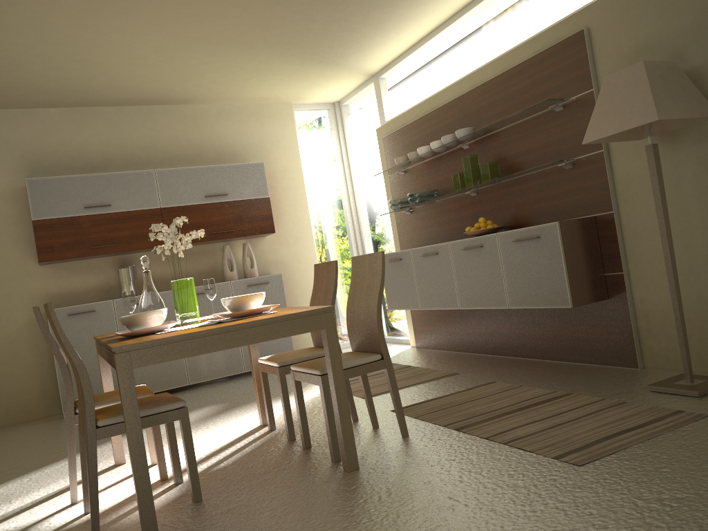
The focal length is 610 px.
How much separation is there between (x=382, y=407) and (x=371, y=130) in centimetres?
381

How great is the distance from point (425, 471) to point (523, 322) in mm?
2468

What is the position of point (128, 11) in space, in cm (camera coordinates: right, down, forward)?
(-160, -180, 434)

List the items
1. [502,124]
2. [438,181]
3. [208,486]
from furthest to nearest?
[438,181]
[502,124]
[208,486]

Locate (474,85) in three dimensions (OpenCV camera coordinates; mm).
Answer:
(1005, -1501, 5108)

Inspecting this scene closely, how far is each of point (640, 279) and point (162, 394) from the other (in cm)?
298

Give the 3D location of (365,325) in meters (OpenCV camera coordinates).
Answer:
(0.06, 0.33, 3.41)

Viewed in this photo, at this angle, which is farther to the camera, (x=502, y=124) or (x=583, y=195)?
(x=502, y=124)

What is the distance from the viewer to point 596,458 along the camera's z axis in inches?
101

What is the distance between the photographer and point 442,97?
5.51 m

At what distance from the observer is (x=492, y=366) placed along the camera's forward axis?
15.9ft

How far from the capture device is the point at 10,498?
3364 millimetres

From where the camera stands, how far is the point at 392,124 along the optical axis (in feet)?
20.8

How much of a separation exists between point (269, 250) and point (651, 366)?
425 cm

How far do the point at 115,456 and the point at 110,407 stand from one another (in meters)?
0.98

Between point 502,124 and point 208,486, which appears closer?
point 208,486

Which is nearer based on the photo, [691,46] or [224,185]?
[691,46]

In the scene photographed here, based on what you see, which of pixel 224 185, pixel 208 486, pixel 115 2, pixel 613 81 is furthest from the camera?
pixel 224 185

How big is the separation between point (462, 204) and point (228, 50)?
2.45 metres

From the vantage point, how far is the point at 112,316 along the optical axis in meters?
5.88

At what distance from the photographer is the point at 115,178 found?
5985mm

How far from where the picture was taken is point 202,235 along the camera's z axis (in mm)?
3386

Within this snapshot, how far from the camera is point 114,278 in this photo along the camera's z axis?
6238 mm
